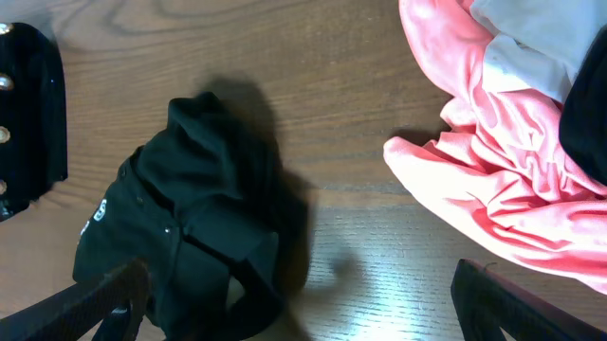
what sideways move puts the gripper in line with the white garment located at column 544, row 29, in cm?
right by 14.3 centimeters
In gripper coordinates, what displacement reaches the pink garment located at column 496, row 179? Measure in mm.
right by 131 millimeters, then down by 20 millimeters, then forward by 113 millimeters
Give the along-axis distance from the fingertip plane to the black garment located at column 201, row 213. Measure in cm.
15.4 centimeters
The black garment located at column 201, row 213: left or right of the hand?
left
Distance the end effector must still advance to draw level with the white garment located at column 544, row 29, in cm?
12.7 centimeters
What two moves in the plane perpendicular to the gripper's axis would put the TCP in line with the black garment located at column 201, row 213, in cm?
left by 8.7 centimeters, then down by 7.5 centimeters
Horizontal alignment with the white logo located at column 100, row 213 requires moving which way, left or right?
left
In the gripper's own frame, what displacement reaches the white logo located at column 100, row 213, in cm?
left by 21.1 centimeters, then down by 10.4 centimeters, then forward by 19.8 centimeters
